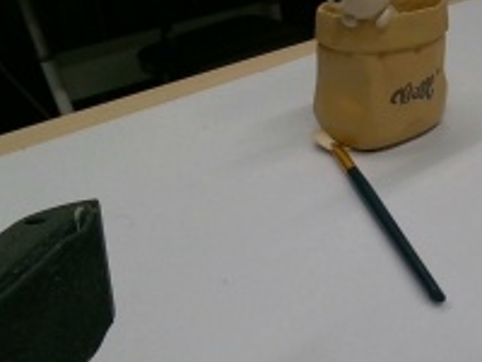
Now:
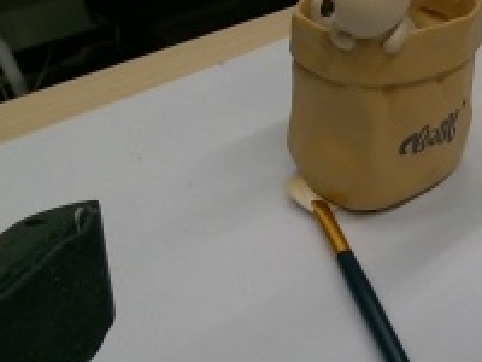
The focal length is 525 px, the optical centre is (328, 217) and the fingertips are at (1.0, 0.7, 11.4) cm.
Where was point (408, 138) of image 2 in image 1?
[396, 91]
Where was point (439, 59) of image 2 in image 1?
[416, 34]
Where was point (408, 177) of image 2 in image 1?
[399, 122]
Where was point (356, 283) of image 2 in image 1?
[363, 187]
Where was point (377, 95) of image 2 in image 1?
[373, 59]
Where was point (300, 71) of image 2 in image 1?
[321, 49]
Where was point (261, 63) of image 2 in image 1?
[294, 70]
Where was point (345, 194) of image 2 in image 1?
[354, 136]
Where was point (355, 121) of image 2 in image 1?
[359, 79]
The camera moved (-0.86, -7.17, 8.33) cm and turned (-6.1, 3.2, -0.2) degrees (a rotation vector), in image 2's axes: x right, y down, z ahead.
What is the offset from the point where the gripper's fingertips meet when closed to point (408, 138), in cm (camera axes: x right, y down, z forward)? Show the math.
Same point in image 1: (396, 91)
Lens distortion: small
Without the rotation = (396, 91) rotated by (6.1, -3.2, 0.2) degrees = (369, 31)
Parallax in y = 31 - 138 = -107 px
Pixels from centre = 31 - 217 = -186 px
Depth = (focal length * move down - pixels from centre * move ahead) / parallax = (525 * (-7.17) - (-186) * 8.33) / (-107) = (-3764.25 - (-1549.38)) / (-107) = -2214.87 / (-107) = 20.7 cm
Right of the camera = (x - centre x) * depth / focal length = (408 - 328) * 20.7 / 525 = 3.2 cm
Down from the camera = (y - centre y) * depth / focal length = (138 - 217) * 20.7 / 525 = -3.1 cm
Offset = (right, down, depth) - fingertips = (3.2, -3.1, 20.7) - (1.0, 0.7, 11.4) = (2.2, -3.8, 9.3) cm
Between the fingers? no
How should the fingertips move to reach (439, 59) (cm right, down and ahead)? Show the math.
Same point in image 1: (416, 34)
Lens distortion: small
Without the rotation = (416, 34) rotated by (6.1, -3.2, 0.2) degrees = (390, -29)
Parallax in y = -29 - 59 = -88 px
Pixels from centre = -29 - 217 = -246 px
Depth = (focal length * move down - pixels from centre * move ahead) / parallax = (525 * (-7.17) - (-246) * 8.33) / (-88) = (-3764.25 - (-2049.18)) / (-88) = -1715.07 / (-88) = 19.5 cm
Right of the camera = (x - centre x) * depth / focal length = (439 - 328) * 19.5 / 525 = 4.1 cm
Down from the camera = (y - centre y) * depth / focal length = (59 - 217) * 19.5 / 525 = -5.9 cm
Offset = (right, down, depth) - fingertips = (4.1, -5.9, 19.5) - (1.0, 0.7, 11.4) = (3.1, -6.6, 8.1) cm
Between the fingers? no
